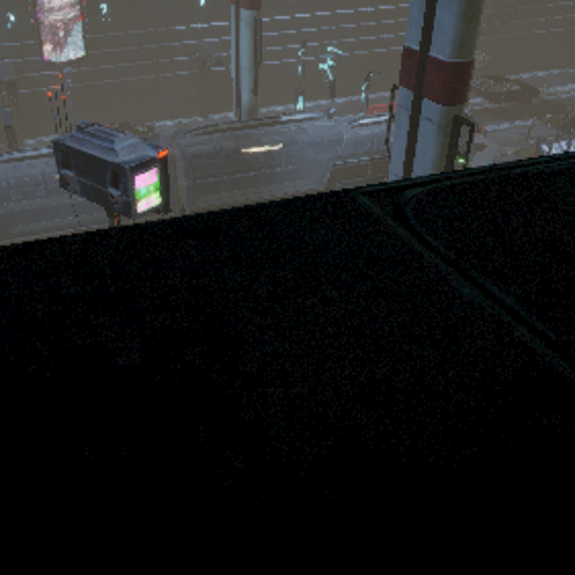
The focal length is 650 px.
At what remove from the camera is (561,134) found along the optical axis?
1501 inches

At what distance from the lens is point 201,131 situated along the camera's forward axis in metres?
26.3

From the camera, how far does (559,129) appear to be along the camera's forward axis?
42058 millimetres

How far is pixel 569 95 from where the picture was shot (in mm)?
47954

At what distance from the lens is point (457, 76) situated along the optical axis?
16485 mm

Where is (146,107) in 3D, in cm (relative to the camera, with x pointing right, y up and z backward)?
(-940, 1206, -4141)

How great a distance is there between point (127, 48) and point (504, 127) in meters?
23.8

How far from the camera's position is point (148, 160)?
1324 centimetres

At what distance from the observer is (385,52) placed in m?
46.3

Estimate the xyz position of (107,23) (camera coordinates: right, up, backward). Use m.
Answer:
(-11.00, 16.21, -37.67)

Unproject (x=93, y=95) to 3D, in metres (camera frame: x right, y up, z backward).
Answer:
(-12.38, 12.38, -39.38)

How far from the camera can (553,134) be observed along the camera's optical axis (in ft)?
136

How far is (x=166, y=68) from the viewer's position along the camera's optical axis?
40447 mm
